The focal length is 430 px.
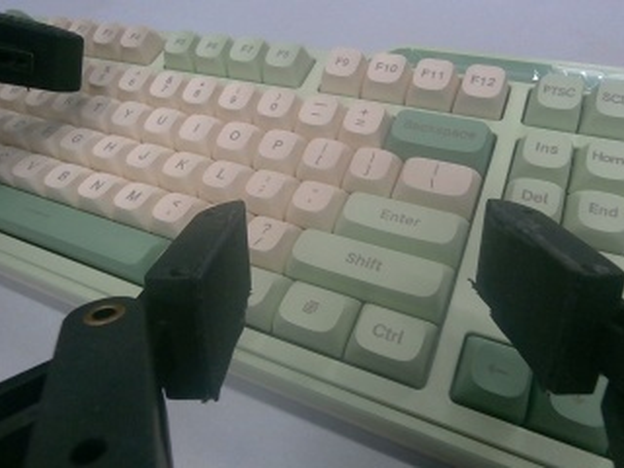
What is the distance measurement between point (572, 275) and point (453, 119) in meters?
0.09

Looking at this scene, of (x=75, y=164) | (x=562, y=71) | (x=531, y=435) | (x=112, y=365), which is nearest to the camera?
(x=112, y=365)

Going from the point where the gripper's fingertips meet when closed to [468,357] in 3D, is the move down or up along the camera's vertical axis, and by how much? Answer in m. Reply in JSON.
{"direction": "down", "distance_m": 0.026}

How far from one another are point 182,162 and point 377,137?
0.247ft

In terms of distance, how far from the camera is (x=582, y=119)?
0.14 m

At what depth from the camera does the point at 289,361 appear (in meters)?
0.12

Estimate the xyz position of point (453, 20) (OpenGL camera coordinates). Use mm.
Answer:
(85, 128, -248)

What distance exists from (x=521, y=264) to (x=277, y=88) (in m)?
0.13

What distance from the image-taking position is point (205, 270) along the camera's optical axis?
0.07 metres

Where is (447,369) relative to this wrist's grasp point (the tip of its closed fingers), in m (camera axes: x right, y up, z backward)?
(0.022, -0.030, -0.002)

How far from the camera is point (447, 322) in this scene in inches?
4.72

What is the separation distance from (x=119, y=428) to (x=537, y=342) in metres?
0.07

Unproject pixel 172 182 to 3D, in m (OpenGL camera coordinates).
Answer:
(-0.053, 0.020, -0.165)

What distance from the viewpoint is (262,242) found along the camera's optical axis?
0.14 m

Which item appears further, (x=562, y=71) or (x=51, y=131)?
(x=51, y=131)

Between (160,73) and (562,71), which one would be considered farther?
(160,73)

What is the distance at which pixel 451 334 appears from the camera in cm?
11.8

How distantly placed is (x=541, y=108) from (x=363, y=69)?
0.229ft

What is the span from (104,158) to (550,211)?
0.17 m

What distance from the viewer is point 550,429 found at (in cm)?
10.0

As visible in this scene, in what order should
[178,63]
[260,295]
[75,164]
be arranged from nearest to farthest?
[260,295] < [75,164] < [178,63]

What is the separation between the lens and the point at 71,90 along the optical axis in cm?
18.7

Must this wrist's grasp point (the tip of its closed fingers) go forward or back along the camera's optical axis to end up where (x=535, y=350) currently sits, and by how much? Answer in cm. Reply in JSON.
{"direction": "back", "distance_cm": 3.5}

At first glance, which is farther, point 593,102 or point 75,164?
point 75,164

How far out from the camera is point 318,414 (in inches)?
5.26

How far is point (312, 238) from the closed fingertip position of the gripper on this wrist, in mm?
29

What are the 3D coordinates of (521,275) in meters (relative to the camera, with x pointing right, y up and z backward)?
(0.041, -0.008, -0.081)
